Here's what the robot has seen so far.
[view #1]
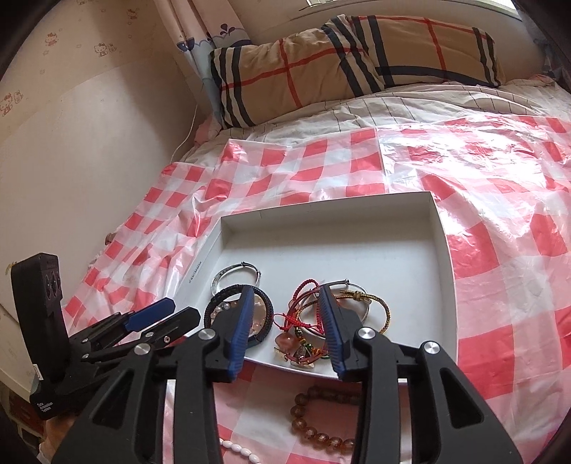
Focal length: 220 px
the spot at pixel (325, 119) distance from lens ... 58.1 centimeters
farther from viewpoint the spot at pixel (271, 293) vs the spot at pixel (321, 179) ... The spot at pixel (321, 179)
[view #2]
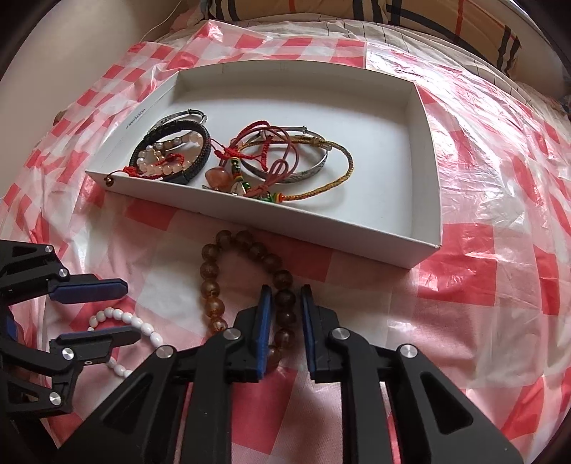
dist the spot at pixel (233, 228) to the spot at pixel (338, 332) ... 9.1 centimeters
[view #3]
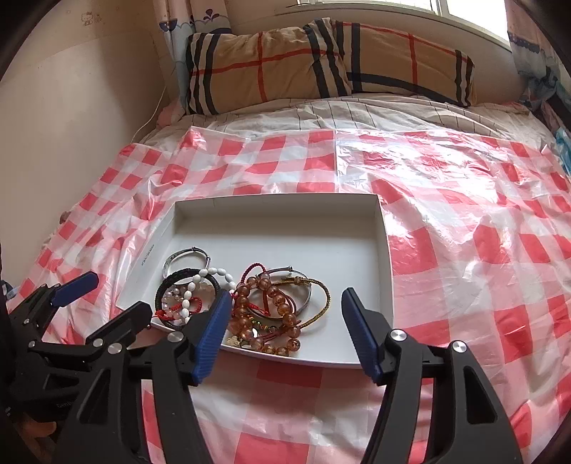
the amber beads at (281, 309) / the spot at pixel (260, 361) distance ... 5.3 centimeters
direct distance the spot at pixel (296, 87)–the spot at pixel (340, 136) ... 36.9 centimeters
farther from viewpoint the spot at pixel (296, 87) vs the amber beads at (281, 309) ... The spot at pixel (296, 87)
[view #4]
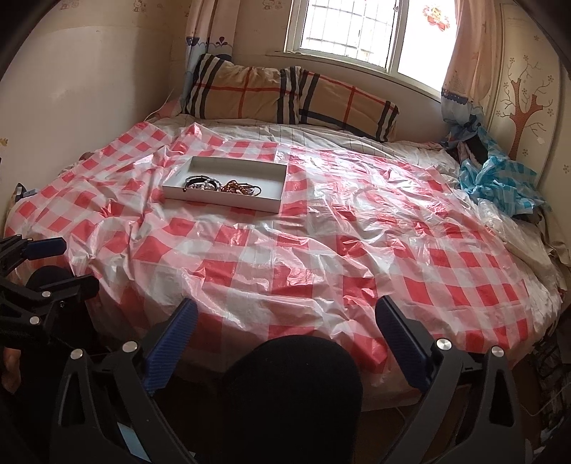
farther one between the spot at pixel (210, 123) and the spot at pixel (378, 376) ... The spot at pixel (210, 123)
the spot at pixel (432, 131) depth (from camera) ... 110.1 centimeters
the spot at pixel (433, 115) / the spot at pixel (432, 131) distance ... 11.7 centimeters
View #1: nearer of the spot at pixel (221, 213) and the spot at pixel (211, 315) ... The spot at pixel (211, 315)
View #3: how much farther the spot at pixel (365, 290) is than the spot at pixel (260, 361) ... 2.8 centimeters
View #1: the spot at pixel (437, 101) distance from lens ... 39.9 centimeters
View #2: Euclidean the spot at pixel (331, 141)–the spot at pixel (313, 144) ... 2.1 centimeters
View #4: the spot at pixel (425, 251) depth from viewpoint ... 41.1 centimeters
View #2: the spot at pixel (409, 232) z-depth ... 12.7 centimeters
